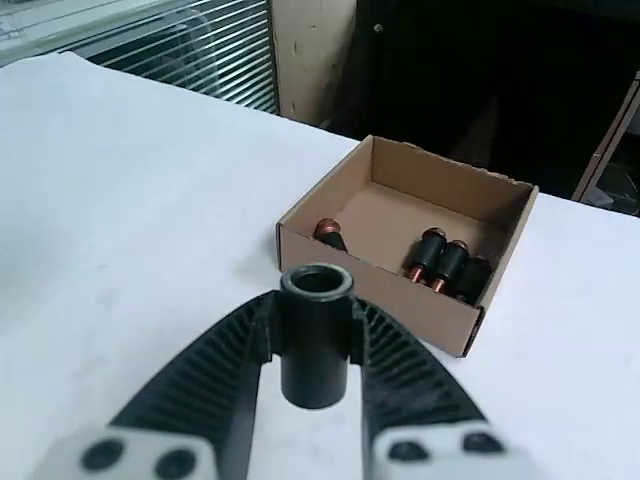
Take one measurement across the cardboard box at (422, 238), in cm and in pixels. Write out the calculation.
Physical size ≈ 15.2 cm
Opposite edges: (312, 190), (502, 274)
Size in the image = √((502 - 312)² + (274 - 190)²) = 208 px
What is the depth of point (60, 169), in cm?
44.1
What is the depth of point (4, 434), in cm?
25.2
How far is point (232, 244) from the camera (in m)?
0.374
